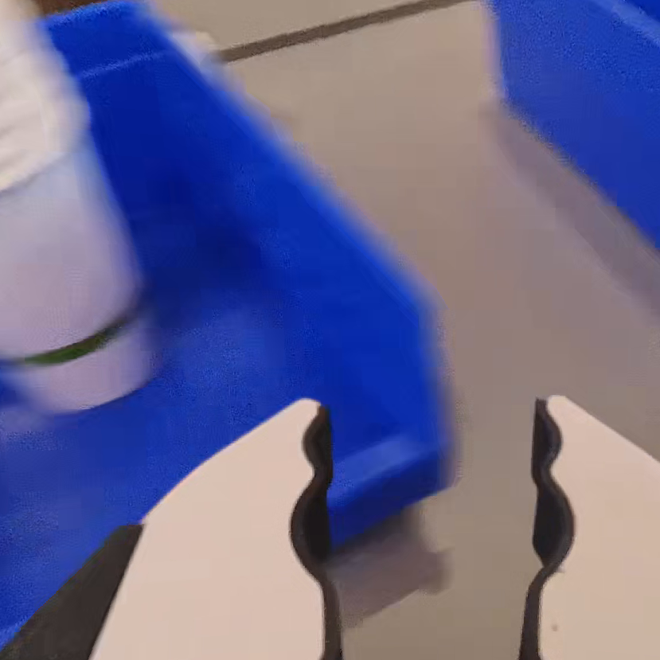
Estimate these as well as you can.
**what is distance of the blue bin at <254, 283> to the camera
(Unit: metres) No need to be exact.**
0.37

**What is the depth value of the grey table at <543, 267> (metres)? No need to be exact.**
0.34

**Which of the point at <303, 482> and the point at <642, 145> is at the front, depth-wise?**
point at <303, 482>

